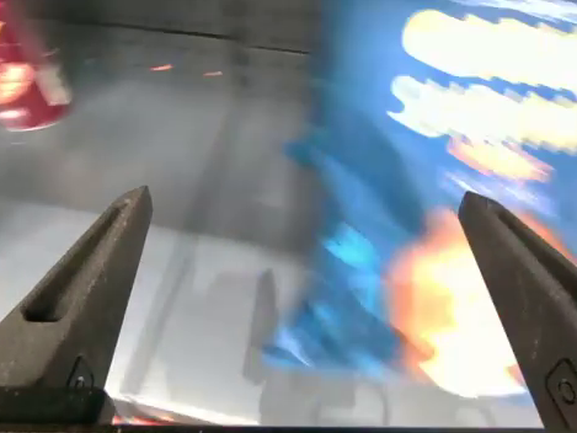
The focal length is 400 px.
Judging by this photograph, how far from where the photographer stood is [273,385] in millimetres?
255

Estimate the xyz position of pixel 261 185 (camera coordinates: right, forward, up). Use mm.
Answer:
(-23, 354, 28)

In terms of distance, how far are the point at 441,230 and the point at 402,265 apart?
0.084 ft

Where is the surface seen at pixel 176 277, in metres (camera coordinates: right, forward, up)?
(-0.083, 0.300, -0.045)

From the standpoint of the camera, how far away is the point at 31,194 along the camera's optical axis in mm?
345

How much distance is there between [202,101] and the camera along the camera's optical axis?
1.337 feet

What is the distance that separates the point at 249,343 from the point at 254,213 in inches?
4.30

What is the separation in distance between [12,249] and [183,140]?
168mm

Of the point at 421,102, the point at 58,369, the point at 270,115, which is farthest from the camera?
the point at 270,115

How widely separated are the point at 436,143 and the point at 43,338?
178mm

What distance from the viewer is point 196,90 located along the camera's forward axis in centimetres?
41.4

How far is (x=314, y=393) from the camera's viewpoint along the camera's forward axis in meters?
0.253

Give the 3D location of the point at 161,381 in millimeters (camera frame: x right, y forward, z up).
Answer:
(-80, 256, -105)

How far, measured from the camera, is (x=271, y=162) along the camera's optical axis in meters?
0.368

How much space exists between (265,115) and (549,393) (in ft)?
1.168

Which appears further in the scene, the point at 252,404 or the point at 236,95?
the point at 236,95

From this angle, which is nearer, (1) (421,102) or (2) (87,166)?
(1) (421,102)

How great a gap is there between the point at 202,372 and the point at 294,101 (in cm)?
26.8

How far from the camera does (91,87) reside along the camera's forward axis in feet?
1.370

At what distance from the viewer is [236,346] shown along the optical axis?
0.270 metres

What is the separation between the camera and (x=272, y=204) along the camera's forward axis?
0.341 m

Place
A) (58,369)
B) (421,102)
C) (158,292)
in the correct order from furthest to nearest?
(158,292) → (421,102) → (58,369)

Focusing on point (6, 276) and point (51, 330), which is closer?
point (51, 330)
